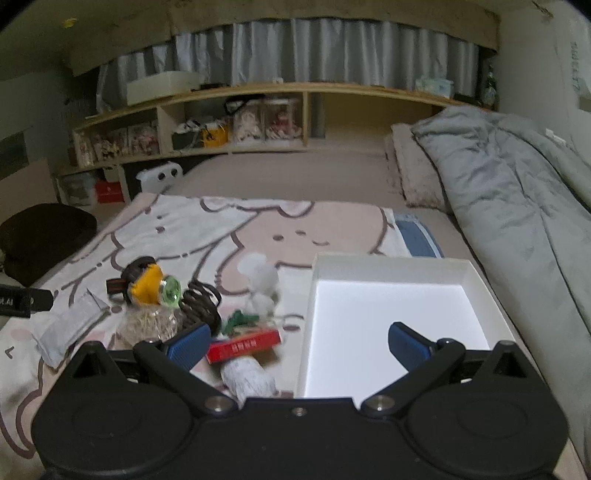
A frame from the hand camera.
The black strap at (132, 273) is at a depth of 39 cm.
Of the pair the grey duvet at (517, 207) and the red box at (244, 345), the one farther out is the grey duvet.
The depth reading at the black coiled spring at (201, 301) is 34 cm.
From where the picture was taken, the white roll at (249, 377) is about 27 cm away.
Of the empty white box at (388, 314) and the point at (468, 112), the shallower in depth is the empty white box at (388, 314).
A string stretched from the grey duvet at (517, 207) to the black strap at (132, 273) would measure 80 cm.
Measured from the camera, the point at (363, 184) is 89 cm away.
